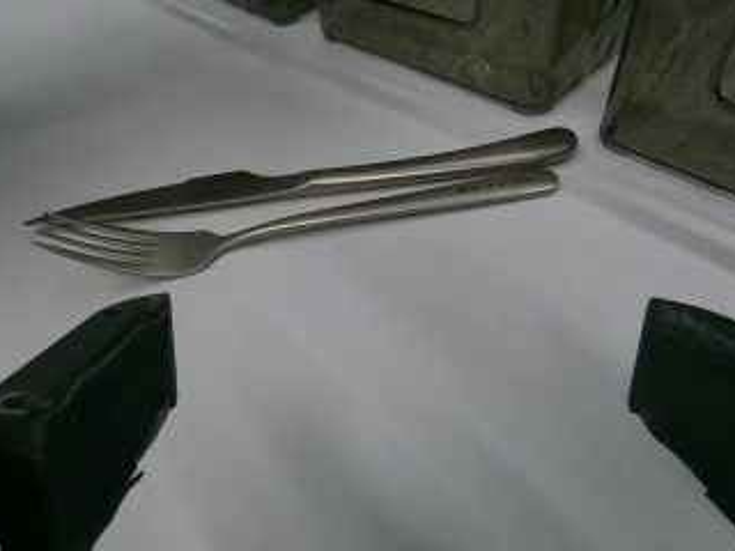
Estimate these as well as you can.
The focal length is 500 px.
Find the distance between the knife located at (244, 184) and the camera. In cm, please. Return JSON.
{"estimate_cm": 21.0}
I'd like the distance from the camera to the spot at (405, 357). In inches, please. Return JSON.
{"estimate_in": 6.0}
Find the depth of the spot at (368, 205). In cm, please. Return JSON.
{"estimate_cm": 19.1}
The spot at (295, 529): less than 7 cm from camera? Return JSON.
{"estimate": false}
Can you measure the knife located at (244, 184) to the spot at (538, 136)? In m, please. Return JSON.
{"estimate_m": 0.122}
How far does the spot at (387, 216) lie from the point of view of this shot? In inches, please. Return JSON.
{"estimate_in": 7.5}
